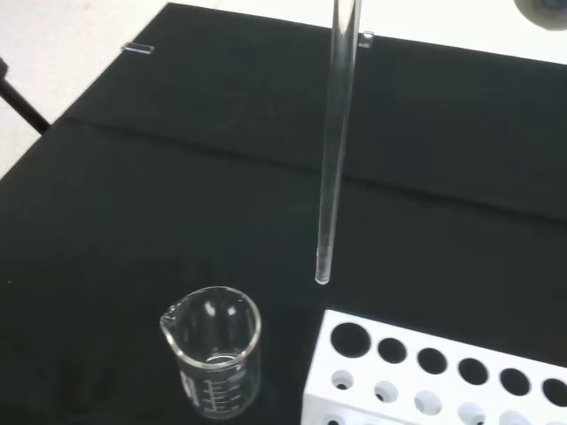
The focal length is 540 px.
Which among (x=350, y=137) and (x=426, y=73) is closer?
(x=350, y=137)

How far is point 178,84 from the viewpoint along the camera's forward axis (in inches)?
30.59

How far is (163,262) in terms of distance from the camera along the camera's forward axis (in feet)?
1.834

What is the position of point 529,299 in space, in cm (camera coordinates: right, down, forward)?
(24.0, 8.6, 53.9)

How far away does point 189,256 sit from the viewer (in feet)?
1.854

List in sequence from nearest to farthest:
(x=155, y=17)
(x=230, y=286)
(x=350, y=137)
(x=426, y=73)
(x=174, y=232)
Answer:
(x=230, y=286), (x=174, y=232), (x=350, y=137), (x=426, y=73), (x=155, y=17)

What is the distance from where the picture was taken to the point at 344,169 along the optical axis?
26.05 inches

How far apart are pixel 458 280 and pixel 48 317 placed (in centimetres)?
40.1

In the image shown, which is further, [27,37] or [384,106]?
[27,37]

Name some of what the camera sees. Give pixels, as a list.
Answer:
- beaker (213, 350)

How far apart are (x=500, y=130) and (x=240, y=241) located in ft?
1.270

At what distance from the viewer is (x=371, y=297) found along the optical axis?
21.06 inches

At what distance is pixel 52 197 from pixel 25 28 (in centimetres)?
41.1

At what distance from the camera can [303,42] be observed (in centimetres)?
86.4

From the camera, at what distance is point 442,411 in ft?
1.219

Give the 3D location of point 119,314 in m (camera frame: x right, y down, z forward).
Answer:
(-0.158, 0.096, 0.515)

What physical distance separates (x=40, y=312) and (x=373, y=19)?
0.691 meters

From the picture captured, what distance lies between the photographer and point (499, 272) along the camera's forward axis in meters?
0.561
